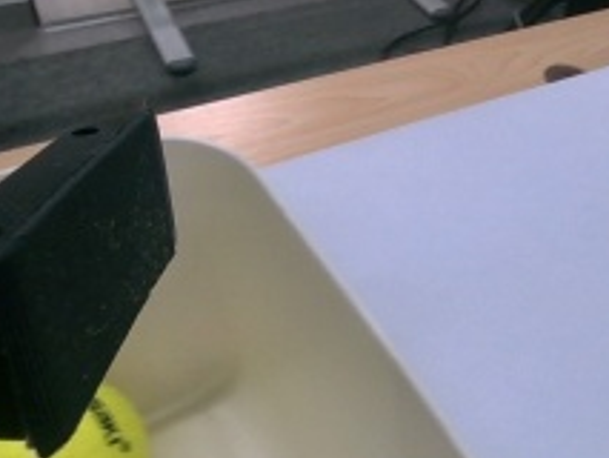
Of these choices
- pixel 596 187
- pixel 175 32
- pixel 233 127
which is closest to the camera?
pixel 596 187

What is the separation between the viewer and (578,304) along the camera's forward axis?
340 millimetres

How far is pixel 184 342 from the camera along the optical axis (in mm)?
289

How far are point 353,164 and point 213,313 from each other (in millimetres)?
169

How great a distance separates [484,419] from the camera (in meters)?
0.296

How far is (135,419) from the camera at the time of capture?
0.927 feet

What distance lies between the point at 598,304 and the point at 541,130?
157 millimetres

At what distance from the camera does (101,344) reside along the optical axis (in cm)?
8.4

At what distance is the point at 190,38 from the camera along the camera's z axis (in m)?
1.696

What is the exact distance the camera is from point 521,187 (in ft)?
1.315

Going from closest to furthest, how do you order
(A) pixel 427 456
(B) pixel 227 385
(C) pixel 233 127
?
(A) pixel 427 456 → (B) pixel 227 385 → (C) pixel 233 127

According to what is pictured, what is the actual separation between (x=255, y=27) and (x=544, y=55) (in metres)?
1.317

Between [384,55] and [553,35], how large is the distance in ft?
3.761

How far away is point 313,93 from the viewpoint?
1.642 feet

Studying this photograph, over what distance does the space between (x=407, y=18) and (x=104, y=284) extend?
74.26 inches

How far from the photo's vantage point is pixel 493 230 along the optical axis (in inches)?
14.80

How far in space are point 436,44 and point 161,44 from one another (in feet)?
2.433

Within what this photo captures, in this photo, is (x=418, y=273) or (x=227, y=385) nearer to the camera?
(x=227, y=385)

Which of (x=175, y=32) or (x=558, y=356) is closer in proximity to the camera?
(x=558, y=356)

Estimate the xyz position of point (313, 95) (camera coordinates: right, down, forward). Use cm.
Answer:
(0.8, -10.7, 49.6)

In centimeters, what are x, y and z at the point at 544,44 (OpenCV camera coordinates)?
(23.1, -17.8, 56.2)

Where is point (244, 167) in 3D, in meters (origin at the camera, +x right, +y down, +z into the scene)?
(-0.018, -0.019, 0.197)
